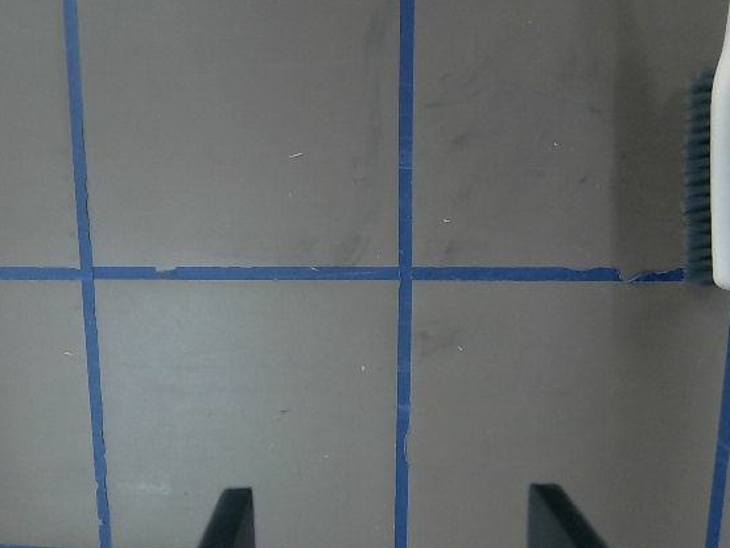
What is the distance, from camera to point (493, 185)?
0.445 m

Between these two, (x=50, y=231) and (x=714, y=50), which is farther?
(x=50, y=231)

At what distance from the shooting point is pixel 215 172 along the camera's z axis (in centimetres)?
45.3

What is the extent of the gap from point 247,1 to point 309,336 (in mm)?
245

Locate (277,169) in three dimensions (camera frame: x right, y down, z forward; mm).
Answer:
(-64, -77, 451)

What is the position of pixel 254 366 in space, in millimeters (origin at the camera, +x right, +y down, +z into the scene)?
(-86, 72, 474)

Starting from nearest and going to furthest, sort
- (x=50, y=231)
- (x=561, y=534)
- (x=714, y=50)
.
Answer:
(x=561, y=534), (x=714, y=50), (x=50, y=231)

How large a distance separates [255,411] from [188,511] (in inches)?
4.20

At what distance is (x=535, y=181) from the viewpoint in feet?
1.454

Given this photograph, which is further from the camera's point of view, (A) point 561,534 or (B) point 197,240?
(B) point 197,240

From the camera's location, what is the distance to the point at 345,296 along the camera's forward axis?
46.2 centimetres

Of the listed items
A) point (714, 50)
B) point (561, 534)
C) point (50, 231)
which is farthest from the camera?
point (50, 231)

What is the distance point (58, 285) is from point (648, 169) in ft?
1.468

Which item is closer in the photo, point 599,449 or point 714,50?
point 714,50

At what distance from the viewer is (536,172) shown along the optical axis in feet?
1.451

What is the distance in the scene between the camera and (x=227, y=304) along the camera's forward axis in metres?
0.468

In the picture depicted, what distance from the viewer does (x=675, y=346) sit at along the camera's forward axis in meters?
0.455

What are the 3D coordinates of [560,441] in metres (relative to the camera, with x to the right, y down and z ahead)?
(0.149, 0.128, 0.470)

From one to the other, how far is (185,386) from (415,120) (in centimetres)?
26.9

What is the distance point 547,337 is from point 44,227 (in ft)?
1.285

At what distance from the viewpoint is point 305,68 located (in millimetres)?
440

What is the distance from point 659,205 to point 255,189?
0.289 meters

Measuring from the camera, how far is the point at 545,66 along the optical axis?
43.2 centimetres
